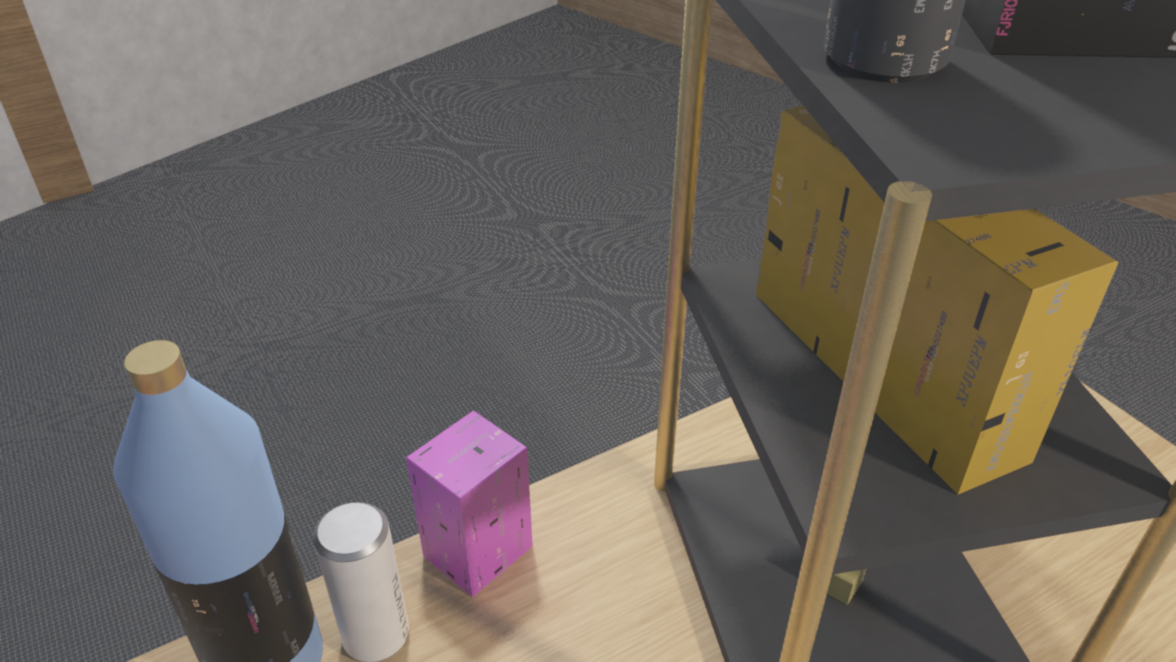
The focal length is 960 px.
Camera distance of the bottle @ <212, 517> (feet)?

1.9

Camera distance of the surface at <791, 71> (feet)?

1.6

Camera distance of the surface at <293, 522> (feet)?

6.5

Camera distance of the can @ <362, 580> (feet)?

2.2

Camera distance of the box @ <958, 317> (feet)?

1.7

Camera distance of the surface at <881, 654> (feet)?

2.4

how far away is the surface at <314, 561> from the camera in this shot
Give it in feet.

6.2

how far apart the bottle @ <212, 517> and the box @ <958, 317>
Give it in feet.

1.5

